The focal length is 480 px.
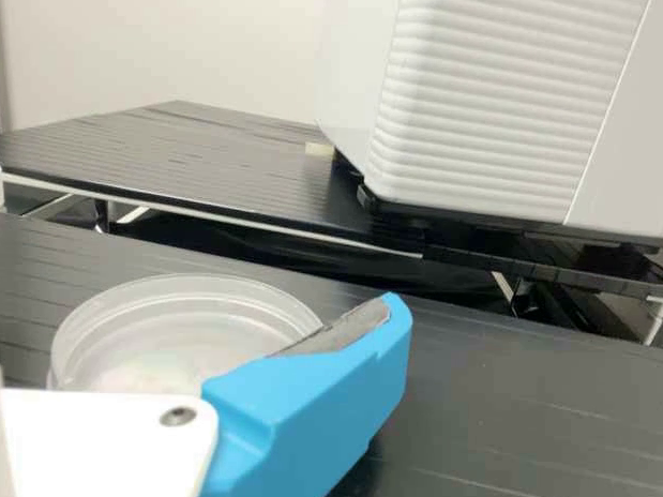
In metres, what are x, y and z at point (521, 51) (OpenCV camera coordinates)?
(0.102, -0.106, 0.261)

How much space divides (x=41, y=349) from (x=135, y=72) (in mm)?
816

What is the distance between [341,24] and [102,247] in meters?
0.308

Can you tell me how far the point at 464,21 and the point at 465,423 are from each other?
0.199 metres

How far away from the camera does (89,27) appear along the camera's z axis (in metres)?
0.852

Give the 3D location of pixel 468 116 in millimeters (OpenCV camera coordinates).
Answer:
(78, -75, 275)

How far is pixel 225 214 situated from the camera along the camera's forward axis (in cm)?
36.1

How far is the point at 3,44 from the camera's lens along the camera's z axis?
875mm

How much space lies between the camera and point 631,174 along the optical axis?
296 millimetres

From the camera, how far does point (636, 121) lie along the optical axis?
0.925ft

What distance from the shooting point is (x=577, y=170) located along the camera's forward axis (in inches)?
11.55

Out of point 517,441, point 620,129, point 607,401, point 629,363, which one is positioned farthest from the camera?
point 620,129

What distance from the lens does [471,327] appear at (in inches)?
9.76

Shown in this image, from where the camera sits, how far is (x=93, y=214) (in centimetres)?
60.3

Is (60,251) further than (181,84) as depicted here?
No

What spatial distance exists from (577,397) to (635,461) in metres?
0.034

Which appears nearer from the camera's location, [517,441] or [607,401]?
[517,441]

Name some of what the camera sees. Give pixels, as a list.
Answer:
- dish (186,326)
